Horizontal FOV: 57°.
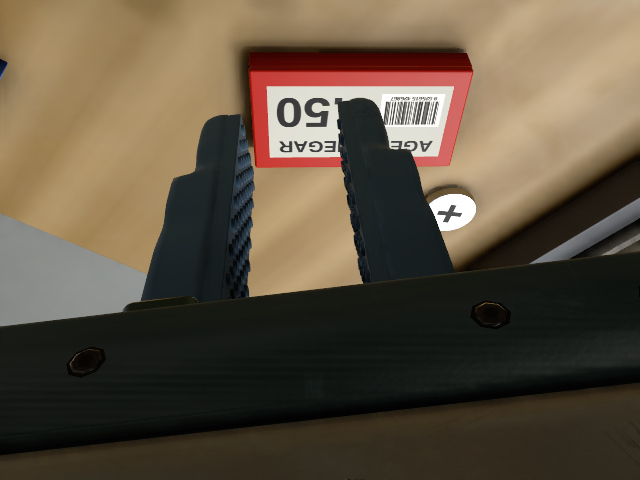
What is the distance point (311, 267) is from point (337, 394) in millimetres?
234

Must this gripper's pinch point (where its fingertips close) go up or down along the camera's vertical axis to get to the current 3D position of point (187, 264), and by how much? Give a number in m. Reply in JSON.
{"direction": "down", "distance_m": 0.032}

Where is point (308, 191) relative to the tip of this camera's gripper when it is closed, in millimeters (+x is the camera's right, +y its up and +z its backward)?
(2, -6, -98)

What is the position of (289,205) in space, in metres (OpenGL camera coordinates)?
(-0.014, 0.016, -0.265)

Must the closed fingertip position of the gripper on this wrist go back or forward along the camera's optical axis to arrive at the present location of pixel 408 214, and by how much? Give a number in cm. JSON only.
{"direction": "back", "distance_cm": 5.0}

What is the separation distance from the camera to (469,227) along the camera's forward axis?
28.2cm

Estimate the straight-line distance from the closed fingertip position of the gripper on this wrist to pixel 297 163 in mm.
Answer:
70

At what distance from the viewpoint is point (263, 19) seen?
7.81 inches

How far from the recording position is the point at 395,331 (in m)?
0.072

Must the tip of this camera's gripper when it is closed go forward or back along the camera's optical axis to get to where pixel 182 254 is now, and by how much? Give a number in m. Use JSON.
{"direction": "back", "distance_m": 0.053}

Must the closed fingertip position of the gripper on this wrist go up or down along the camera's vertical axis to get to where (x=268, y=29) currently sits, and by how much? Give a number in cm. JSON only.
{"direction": "up", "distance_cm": 4.5}

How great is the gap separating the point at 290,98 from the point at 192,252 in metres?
0.113

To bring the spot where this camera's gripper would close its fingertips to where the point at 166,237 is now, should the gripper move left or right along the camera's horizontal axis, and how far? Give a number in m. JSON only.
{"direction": "left", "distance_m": 0.023}

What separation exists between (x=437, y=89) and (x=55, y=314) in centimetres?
25.4

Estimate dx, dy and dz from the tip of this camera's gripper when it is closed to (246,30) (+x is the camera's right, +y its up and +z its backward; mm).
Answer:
(-18, 44, -40)

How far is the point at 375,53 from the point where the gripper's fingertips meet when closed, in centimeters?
6.7

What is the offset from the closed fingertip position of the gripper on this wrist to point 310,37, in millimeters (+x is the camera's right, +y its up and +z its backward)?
(4, 43, -43)

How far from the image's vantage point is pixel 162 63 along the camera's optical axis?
209mm

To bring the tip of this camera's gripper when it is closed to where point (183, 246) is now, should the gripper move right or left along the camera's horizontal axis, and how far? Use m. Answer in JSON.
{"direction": "left", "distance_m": 0.018}

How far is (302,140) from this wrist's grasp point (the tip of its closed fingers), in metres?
0.062
